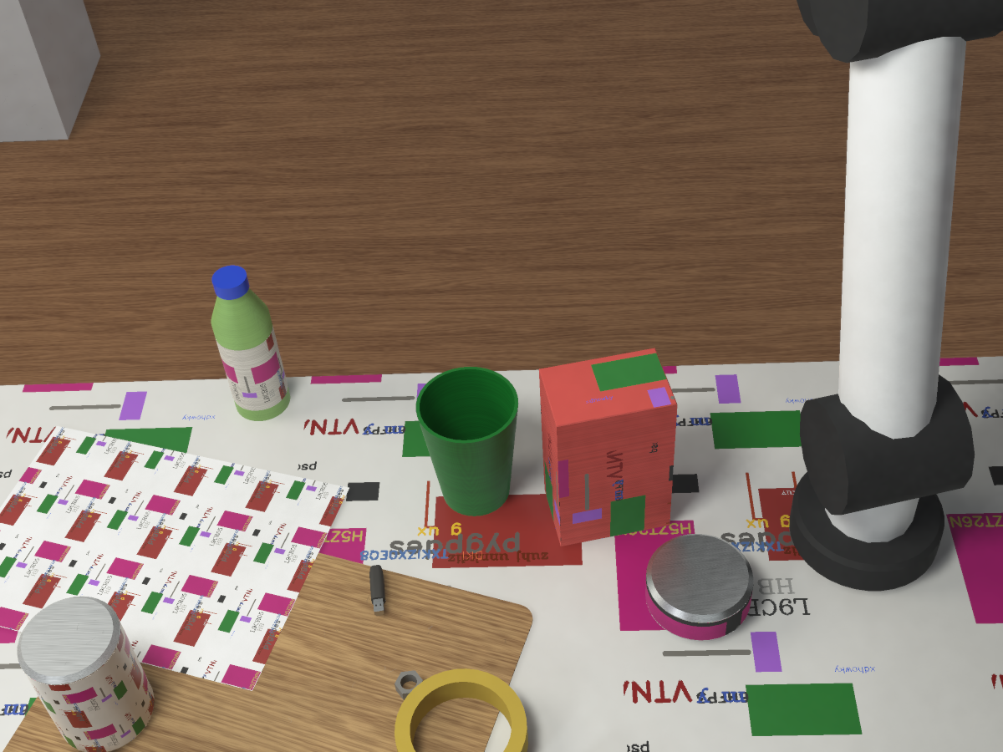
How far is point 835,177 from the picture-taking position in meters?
2.425

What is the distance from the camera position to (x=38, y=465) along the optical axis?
3.987ft

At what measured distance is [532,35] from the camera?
2.801m

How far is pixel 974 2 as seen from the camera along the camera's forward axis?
0.805 metres

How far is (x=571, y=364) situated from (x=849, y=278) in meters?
0.230

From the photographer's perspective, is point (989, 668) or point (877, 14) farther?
point (989, 668)

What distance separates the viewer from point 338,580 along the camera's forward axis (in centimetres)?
111.1

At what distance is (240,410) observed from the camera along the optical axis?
124.1cm

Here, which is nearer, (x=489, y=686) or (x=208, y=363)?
(x=489, y=686)

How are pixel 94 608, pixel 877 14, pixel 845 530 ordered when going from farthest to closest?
1. pixel 845 530
2. pixel 94 608
3. pixel 877 14

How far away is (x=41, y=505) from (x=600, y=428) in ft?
1.702

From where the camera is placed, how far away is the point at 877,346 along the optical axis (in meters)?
0.948

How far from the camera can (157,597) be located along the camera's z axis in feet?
3.637

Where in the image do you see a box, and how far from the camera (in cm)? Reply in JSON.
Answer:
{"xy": [608, 445], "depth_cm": 103.9}

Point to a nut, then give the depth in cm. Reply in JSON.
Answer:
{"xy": [404, 679], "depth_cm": 103.7}

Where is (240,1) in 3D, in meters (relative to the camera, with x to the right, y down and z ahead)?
(-0.584, -0.838, 2.960)

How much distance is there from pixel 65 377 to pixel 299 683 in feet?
4.217

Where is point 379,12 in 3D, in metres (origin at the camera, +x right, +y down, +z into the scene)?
(-0.268, -0.794, 2.895)

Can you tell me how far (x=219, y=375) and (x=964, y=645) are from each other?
55.48 inches
